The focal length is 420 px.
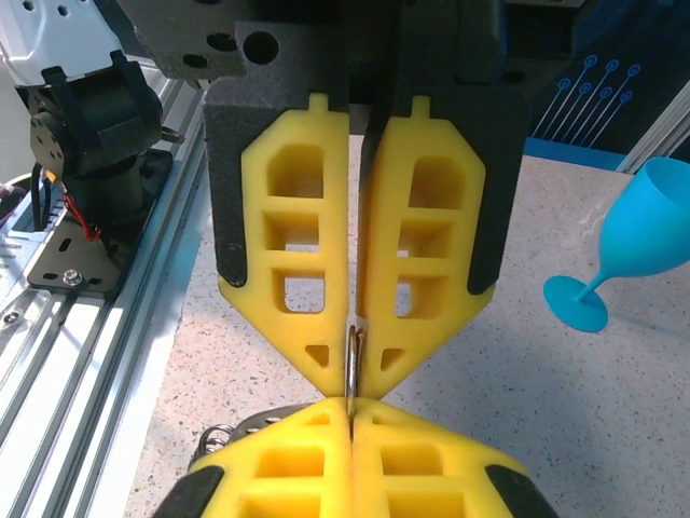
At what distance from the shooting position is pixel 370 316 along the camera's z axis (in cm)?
8.8

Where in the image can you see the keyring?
[265,418]

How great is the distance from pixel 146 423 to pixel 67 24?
0.276 meters

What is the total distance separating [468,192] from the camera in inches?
3.28

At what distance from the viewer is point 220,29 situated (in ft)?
0.267

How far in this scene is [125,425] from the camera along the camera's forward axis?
29.8 cm

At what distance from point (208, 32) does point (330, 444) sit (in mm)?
81

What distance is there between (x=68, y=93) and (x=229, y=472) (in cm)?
31.5

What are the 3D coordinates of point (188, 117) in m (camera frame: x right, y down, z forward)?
(-0.205, -0.189, 0.544)

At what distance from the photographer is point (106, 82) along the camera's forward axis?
30.0 cm

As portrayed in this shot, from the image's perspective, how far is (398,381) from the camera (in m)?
0.093

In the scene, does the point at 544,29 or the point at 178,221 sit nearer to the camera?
the point at 544,29

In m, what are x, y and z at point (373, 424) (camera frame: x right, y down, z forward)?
(0.005, 0.030, 0.077)

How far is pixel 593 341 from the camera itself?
436 mm

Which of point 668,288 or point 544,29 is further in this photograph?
point 668,288

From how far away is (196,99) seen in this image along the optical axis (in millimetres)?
573

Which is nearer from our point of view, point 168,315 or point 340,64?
point 340,64

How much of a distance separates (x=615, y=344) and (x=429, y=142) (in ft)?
1.509
